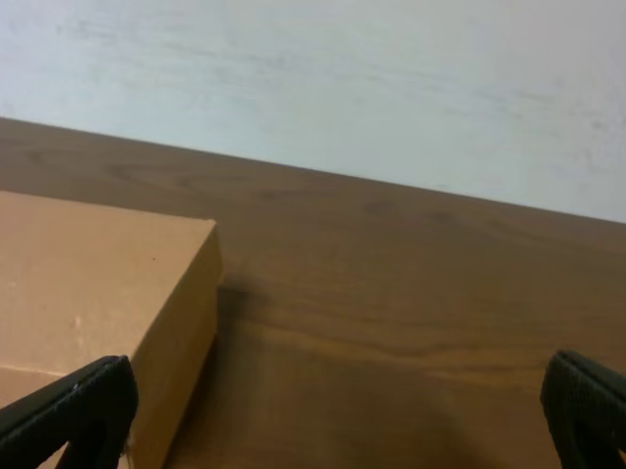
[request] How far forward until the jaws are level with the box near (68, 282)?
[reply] Approx. 100 mm.
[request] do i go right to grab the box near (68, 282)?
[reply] No.
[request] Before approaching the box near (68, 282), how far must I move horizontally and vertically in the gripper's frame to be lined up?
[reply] 128 mm to the left and 34 mm down.
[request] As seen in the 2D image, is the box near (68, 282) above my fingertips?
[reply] Yes.
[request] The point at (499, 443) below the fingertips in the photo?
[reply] Yes.
